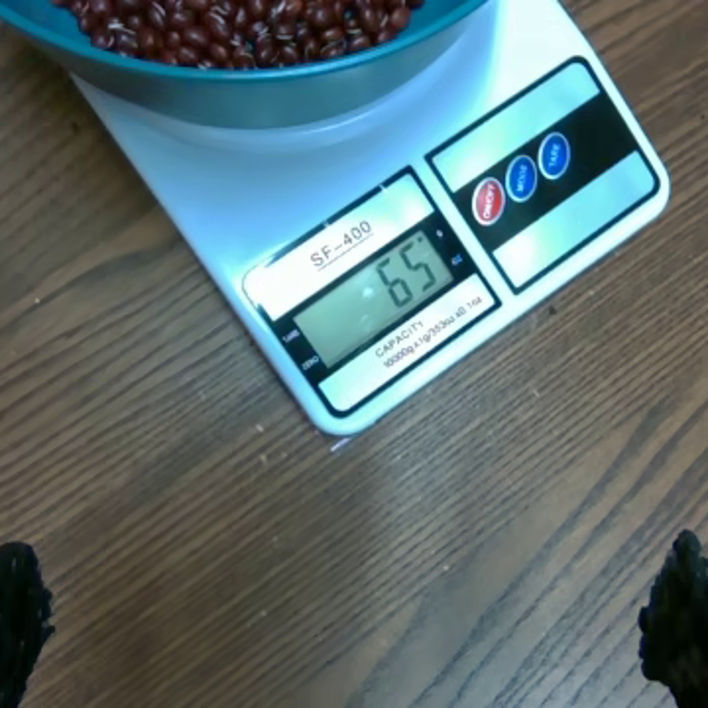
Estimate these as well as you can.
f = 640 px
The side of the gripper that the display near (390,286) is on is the right.
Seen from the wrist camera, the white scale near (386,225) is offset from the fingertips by 1 cm to the right.
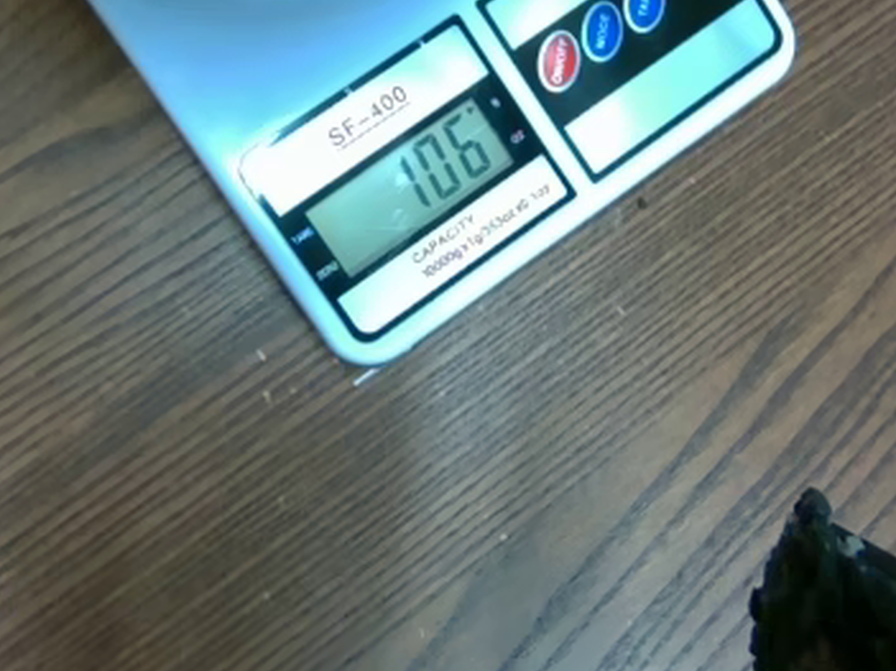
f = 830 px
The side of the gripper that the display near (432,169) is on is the right.
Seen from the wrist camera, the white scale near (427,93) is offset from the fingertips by 1 cm to the right.
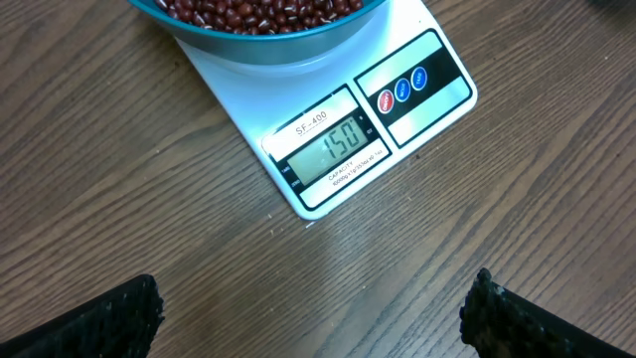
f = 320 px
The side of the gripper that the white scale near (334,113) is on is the right.
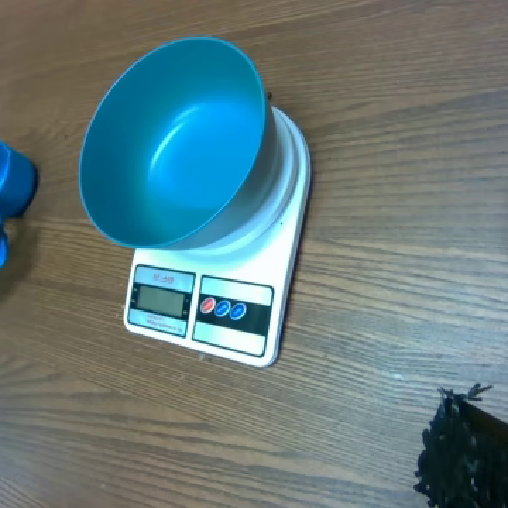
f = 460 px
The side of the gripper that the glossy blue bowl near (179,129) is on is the left.
